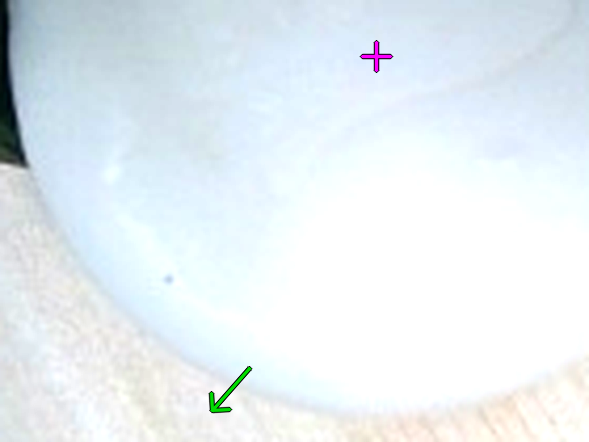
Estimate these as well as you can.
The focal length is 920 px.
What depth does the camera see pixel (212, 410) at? 11.1cm
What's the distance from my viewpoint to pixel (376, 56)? 6.8cm
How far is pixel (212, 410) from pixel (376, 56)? 5.7cm
